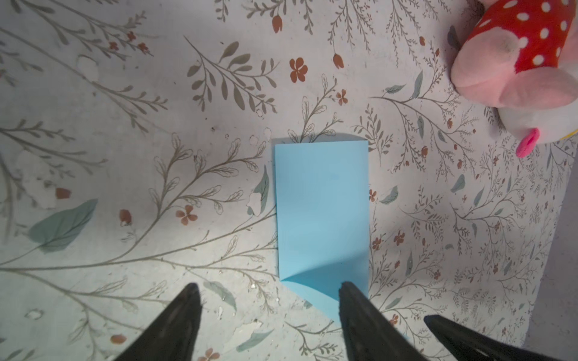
Q: Which side edge of the image is the plush toy close to, left or right? Answer in JSON.
A: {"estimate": "right"}
Q: Shifting the gripper to the camera's left: is that moving closer to the plush toy? Answer in JSON.
A: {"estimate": "no"}
